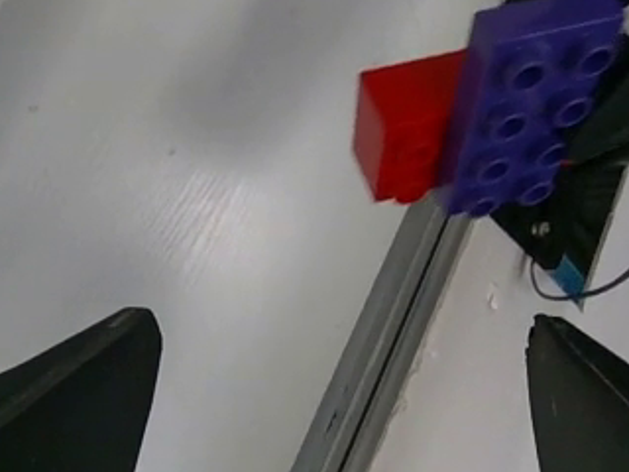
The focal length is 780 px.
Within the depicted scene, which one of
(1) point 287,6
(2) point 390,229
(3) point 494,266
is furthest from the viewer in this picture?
(3) point 494,266

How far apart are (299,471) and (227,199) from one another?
0.143 meters

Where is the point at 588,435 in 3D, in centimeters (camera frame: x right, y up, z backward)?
(3.8, -2.7, -10.3)

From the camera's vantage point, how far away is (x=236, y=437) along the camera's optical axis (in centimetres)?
37.3

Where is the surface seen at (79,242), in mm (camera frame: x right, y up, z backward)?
(-98, -3, -330)

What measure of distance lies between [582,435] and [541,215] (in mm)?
408

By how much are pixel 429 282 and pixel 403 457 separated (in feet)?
0.331

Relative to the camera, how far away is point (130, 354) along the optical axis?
137 millimetres

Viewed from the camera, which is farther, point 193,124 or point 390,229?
point 390,229

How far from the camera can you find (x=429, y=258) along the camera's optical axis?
1.484 ft

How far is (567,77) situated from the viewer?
0.164 metres

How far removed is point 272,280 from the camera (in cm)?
38.6

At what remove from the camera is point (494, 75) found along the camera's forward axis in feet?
0.520

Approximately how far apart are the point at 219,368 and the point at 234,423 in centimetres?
2.9

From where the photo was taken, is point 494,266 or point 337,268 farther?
point 494,266

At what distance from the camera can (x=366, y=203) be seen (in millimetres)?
424

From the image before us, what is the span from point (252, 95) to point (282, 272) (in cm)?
8.8

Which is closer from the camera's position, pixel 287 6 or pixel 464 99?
pixel 464 99

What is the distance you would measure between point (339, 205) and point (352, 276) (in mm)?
39

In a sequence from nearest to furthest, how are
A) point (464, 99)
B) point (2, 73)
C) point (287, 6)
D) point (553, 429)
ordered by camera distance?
1. point (553, 429)
2. point (464, 99)
3. point (2, 73)
4. point (287, 6)

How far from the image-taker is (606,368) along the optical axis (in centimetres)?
10.8

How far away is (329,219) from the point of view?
408mm

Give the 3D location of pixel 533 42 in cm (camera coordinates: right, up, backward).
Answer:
(4.4, 3.9, -15.4)
